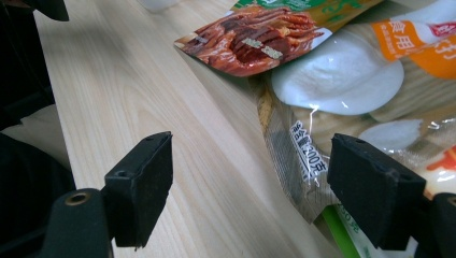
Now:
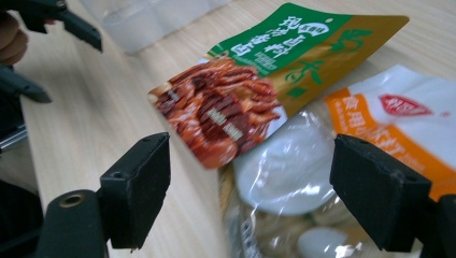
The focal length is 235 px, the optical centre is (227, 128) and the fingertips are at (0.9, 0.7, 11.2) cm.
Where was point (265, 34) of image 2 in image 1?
out of view
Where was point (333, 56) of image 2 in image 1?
out of view
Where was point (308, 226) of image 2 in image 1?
[369, 124]
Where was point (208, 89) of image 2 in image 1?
[239, 27]
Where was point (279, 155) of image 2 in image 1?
[324, 69]
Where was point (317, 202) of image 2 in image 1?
[375, 105]
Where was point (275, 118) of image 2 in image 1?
[318, 35]
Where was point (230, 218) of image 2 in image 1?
[274, 133]
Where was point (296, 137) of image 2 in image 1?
[341, 54]
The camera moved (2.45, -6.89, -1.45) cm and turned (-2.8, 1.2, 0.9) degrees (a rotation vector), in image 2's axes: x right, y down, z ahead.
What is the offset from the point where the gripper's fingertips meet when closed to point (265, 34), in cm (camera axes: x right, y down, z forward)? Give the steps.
Match in image 1: out of view, so can't triangulate
Depth by eye ~ 28.8 cm
Right of the camera = (x - centre x) * depth / focal length = (265 - 227) * 28.8 / 235 = 4.7 cm
Down from the camera = (y - centre y) * depth / focal length = (34 - 128) * 28.8 / 235 = -11.5 cm
Offset = (right, down, depth) - fingertips = (4.7, -11.5, 28.8) - (0.9, 0.7, 11.2) = (3.8, -12.2, 17.6) cm
Between the fingers? no
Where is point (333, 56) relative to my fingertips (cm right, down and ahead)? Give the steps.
Match in image 1: out of view, so can't triangulate
Depth by eye ~ 22.0 cm
Right of the camera = (x - centre x) * depth / focal length = (333 - 227) * 22.0 / 235 = 9.9 cm
Down from the camera = (y - centre y) * depth / focal length = (56 - 128) * 22.0 / 235 = -6.7 cm
Offset = (right, down, depth) - fingertips = (9.9, -6.7, 22.0) - (0.9, 0.7, 11.2) = (9.0, -7.4, 10.8) cm
Between the fingers? no
